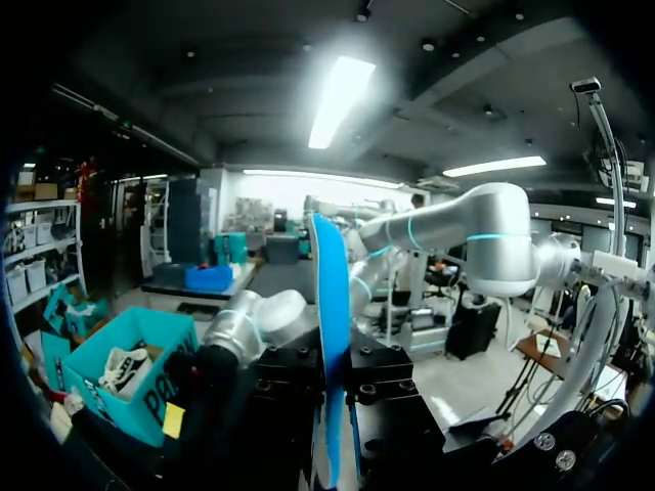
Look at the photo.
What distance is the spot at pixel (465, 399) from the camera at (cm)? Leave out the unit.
115
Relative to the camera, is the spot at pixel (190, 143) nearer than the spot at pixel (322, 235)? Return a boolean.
False
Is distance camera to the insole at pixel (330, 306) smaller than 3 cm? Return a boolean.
False
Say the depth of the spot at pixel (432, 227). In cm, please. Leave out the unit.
36
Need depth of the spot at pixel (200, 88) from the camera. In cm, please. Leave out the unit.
223
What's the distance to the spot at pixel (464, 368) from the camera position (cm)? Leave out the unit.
154
